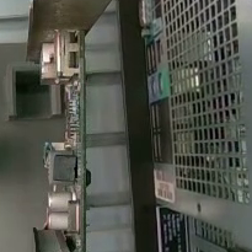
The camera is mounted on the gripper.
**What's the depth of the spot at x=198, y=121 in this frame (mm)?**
234 mm

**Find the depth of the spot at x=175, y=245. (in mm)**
308 mm

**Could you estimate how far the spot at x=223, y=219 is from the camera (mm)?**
211 mm

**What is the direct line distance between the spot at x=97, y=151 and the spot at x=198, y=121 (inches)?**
4.0 in

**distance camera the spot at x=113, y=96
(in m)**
0.321 m

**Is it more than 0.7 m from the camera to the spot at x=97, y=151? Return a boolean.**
False

